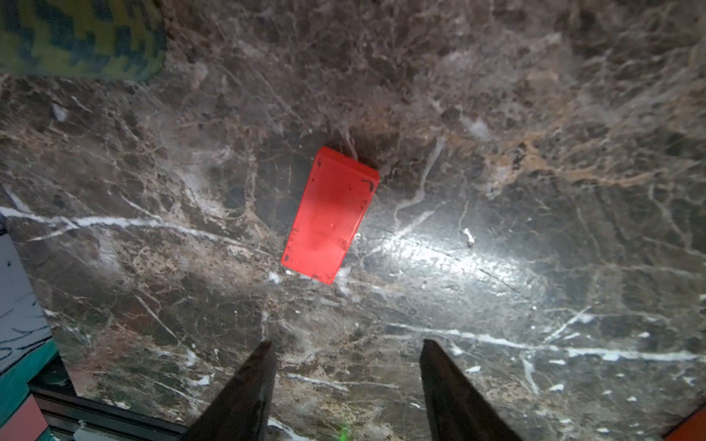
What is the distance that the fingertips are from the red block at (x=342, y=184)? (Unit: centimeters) 6.5
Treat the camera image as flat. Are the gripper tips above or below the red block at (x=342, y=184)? below
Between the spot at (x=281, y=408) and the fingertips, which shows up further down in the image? the spot at (x=281, y=408)
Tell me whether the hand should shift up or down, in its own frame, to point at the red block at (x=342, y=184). up
